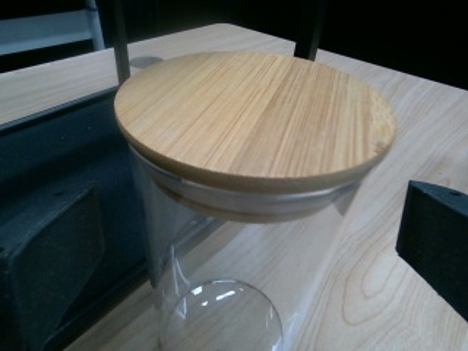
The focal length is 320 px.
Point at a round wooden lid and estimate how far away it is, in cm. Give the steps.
Location: (255, 122)
Endpoints: (119, 122), (395, 122)
Size in the image = 395 - 119 = 276 px
True size: about 6.2 cm
Depth = focal length * true size / size in the image = 320 * 6.2 / 276 = 7.2 cm
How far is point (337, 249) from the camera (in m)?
0.204
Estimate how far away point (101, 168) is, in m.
0.237
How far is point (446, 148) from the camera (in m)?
0.301
